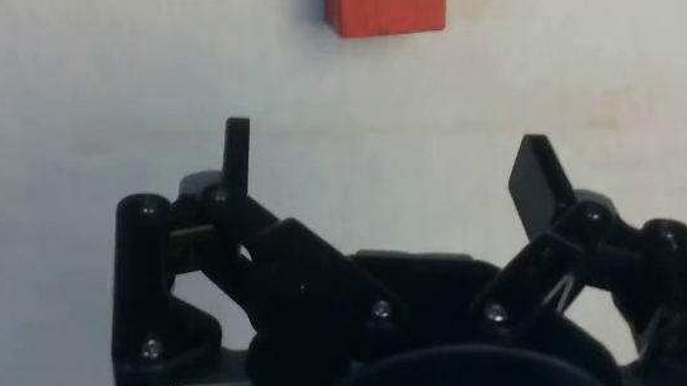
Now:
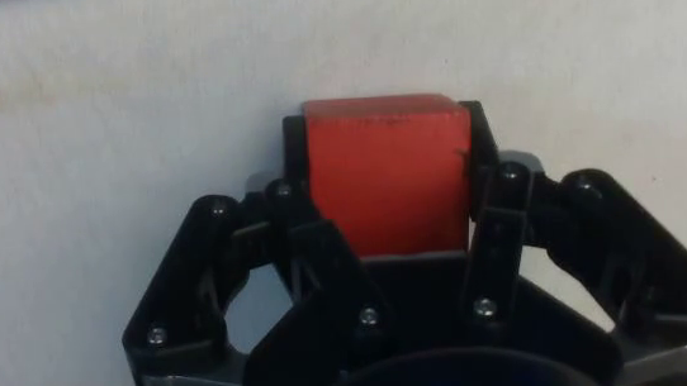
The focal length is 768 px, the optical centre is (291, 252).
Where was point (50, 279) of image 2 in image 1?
[150, 33]
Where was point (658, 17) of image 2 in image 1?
out of view
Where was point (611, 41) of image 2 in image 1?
out of view
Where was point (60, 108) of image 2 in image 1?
out of view
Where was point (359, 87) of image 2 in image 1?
out of view
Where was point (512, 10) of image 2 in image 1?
out of view
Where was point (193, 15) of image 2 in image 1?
out of view
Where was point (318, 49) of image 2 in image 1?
out of view
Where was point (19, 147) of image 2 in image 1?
out of view
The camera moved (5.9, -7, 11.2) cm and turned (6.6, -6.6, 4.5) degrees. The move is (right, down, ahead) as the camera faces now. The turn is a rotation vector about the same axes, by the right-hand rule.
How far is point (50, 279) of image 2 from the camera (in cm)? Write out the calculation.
Match in image 1: (150, 33)
Lens distortion: small
With the camera's turn undone = (150, 33) rotated by (-6.6, 6.6, -4.5) degrees = (230, 136)
Disparity in x = 230 - 50 = 180 px
Pixels from centre = 230 - 291 = -61 px
Depth = (focal length * move right - pixels from centre * move ahead) / disparity = (768 * 5.9 - (-61) * 11.2) / 180 = (4531.2 - (-683.2)) / 180 = 5214.4 / 180 = 29.0 cm
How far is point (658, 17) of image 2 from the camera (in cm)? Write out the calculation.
Match in image 1: out of view, so can't triangulate
Estimated depth ≈ 26.5 cm
